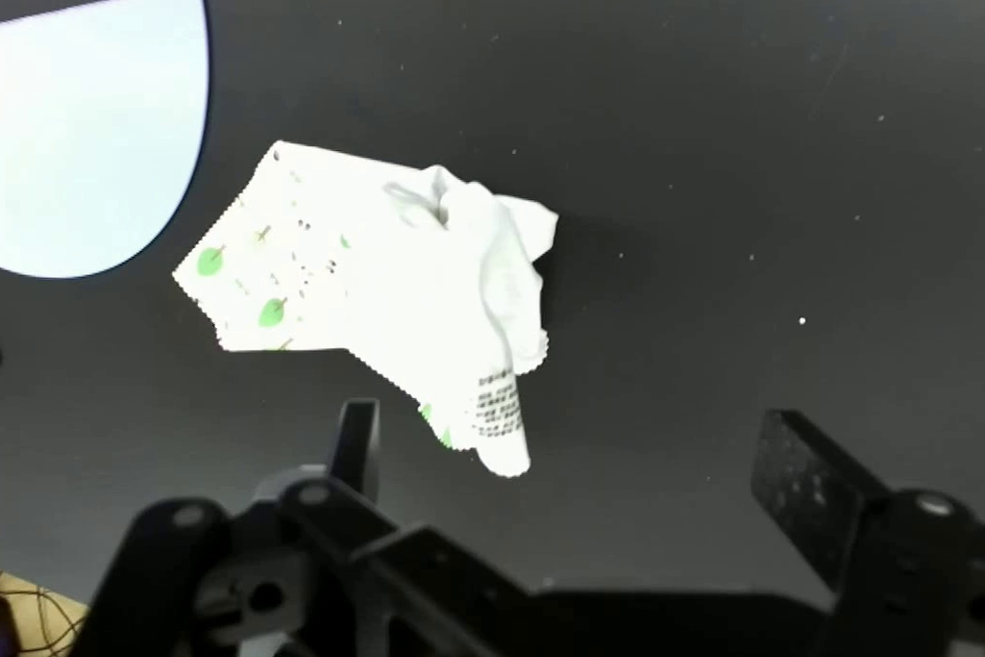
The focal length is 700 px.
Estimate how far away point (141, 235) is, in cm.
34.6
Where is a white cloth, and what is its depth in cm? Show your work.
Location: (317, 275)
Edge pixels: (230, 206), (546, 352)
Span in pixels = sqrt((546 - 230)^2 + (352 - 206)^2) = 348 px
Real span: about 15.8 cm
Distance from the camera = focal length * real span / span in pixels = 700 * 15.8 / 348 = 31.8 cm
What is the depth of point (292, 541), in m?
0.111
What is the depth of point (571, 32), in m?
0.246
